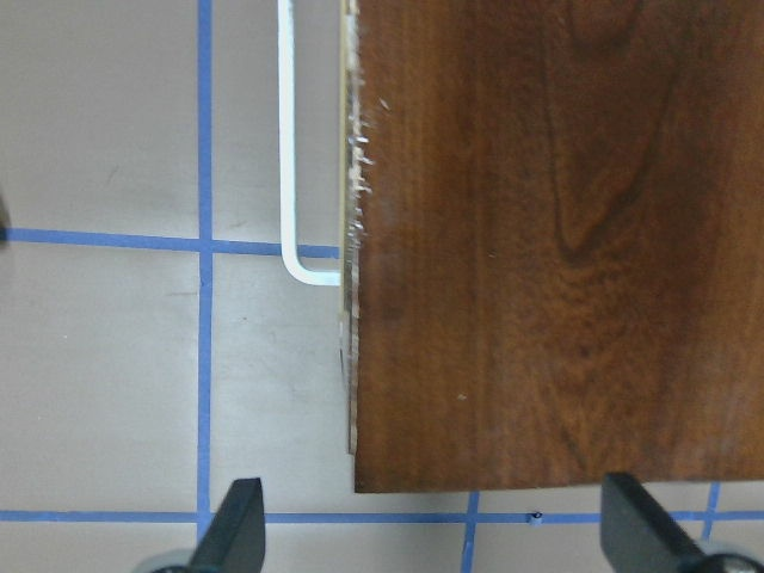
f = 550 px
You point straight at the pale metal bar handle after moving 9 centimetres to the left and 22 centimetres up.
Moving straight along its axis, the tool tip reaches the level of the pale metal bar handle after 28 centimetres.
